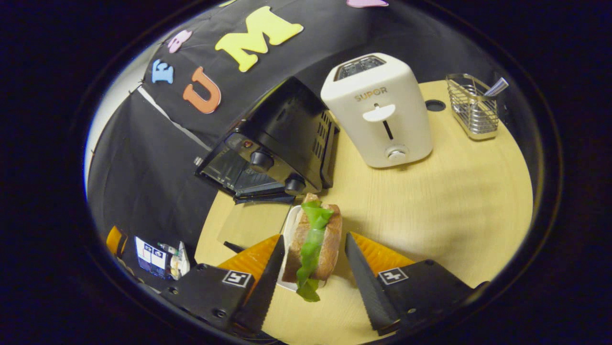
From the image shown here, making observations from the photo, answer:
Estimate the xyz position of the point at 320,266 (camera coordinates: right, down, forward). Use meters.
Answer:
(0.011, 0.087, 0.109)

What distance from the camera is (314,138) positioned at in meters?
0.280

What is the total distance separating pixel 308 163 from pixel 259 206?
0.239 meters

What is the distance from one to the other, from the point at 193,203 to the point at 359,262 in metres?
1.229

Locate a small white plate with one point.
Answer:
(289,227)

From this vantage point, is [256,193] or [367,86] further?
[256,193]

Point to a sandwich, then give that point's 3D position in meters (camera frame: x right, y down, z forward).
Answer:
[313, 239], at (0.005, 0.064, 0.126)

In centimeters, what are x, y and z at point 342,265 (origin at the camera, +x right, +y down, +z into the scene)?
(5.3, 15.3, 19.1)

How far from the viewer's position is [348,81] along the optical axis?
0.144 meters

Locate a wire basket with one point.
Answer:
(470, 105)

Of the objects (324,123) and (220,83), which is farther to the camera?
(220,83)

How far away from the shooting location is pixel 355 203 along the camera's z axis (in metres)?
0.255

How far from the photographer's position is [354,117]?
179 mm

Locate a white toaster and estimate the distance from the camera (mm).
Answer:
(382, 110), 147 mm

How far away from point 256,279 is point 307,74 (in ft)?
2.118

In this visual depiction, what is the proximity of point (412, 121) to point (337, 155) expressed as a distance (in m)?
0.211

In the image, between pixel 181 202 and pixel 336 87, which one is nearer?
pixel 336 87

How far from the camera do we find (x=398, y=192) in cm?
21.4

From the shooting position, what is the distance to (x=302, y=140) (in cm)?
25.2

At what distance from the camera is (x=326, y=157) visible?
0.298 meters

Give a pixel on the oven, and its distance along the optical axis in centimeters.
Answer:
(279, 139), 21.2 centimeters

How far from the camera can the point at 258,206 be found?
40.9 centimetres
